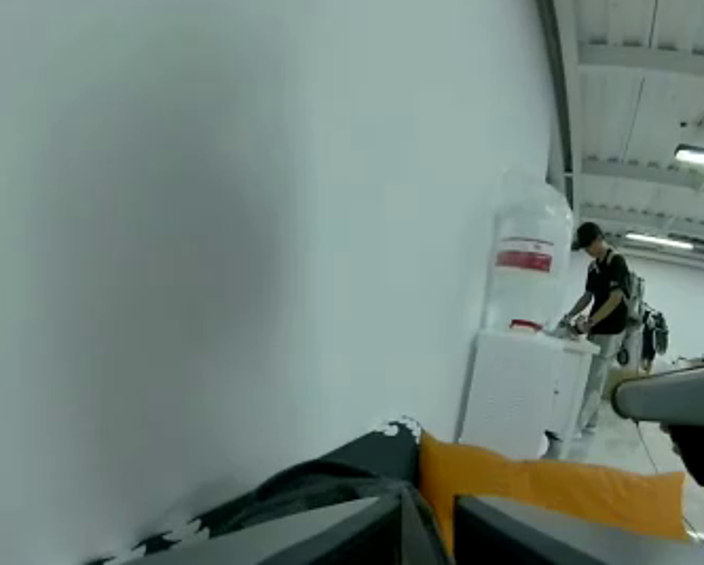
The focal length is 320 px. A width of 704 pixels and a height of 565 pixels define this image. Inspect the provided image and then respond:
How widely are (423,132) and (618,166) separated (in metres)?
3.680

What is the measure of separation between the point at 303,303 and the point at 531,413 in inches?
33.15

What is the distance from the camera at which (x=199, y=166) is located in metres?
0.299

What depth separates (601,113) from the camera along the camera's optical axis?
2181mm

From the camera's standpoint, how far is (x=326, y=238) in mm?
442

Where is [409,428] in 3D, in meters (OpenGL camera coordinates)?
(0.108, -0.291, -0.585)

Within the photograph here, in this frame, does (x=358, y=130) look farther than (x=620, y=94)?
No

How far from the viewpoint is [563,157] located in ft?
9.590

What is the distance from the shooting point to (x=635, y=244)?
4.282 meters

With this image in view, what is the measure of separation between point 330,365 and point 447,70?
2.243 feet

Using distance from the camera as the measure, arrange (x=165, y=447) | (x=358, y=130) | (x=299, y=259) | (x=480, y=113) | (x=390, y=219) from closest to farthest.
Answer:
(x=165, y=447) → (x=299, y=259) → (x=358, y=130) → (x=390, y=219) → (x=480, y=113)

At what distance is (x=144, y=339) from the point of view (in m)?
0.265

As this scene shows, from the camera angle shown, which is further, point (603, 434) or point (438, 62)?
point (603, 434)

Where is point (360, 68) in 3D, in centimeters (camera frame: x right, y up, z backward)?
(0.2, 31.9, -45.5)

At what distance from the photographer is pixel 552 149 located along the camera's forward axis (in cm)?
259.8

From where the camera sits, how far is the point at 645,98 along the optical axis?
1.764m

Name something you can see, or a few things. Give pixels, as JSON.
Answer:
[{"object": "distant person", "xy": [607, 288]}]

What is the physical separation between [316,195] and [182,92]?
0.193 meters
